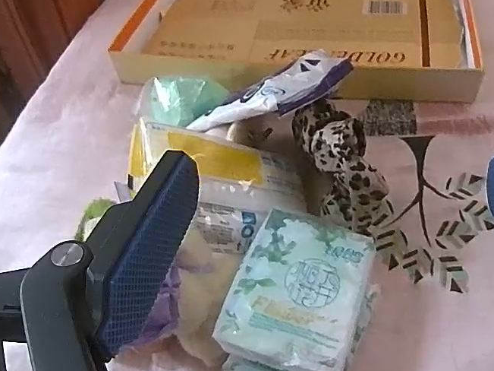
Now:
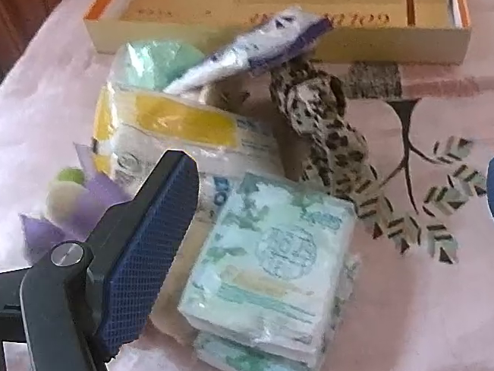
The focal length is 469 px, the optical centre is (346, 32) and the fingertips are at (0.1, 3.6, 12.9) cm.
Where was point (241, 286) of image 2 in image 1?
[271, 315]
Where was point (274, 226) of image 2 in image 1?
[301, 261]
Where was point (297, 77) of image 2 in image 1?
[321, 119]
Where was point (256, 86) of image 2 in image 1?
[279, 122]
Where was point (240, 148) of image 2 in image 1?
[266, 184]
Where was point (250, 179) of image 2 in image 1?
[278, 215]
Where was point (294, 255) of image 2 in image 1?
[319, 287]
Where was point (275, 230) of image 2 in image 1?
[302, 264]
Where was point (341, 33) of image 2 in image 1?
[359, 72]
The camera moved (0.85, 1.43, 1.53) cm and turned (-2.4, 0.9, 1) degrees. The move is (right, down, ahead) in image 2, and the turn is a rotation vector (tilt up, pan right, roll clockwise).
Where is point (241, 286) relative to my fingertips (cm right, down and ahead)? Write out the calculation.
Match in image 1: (271, 315)
Lens distortion: too large to triangulate
Depth ≈ 15.8 cm
Right of the camera ≈ -4.0 cm
Down from the camera ≈ 9.8 cm
From the fingertips = (right, down, depth) − fingertips = (-4.0, 9.8, 15.8) − (0.1, 3.6, 12.9) = (-4.1, 6.2, 2.9) cm
Would the fingertips close on that exact spot? no
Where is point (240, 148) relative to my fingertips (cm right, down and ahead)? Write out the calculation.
Match in image 1: (266, 184)
Lens distortion: small
With the camera's turn undone = (266, 184) rotated by (2.4, -0.9, -1) degrees = (262, 164)
Shift in x = 262 − 240 = 22 px
Pixels from centre = 262 − 346 = -84 px
Depth = (focal length × move right − pixels from centre × move ahead) ÷ shift = (469 × 0.85 − (-84) × 1.53) ÷ 22 = (398.65 − (-128.52)) ÷ 22 = 527.17 ÷ 22 = 24.0 cm
Right of the camera ≈ -5.6 cm
Down from the camera ≈ 6.2 cm
From the fingertips = (right, down, depth) − fingertips = (-5.6, 6.2, 24.0) − (0.1, 3.6, 12.9) = (-5.7, 2.6, 11.1) cm
Would the fingertips close on that exact spot? no
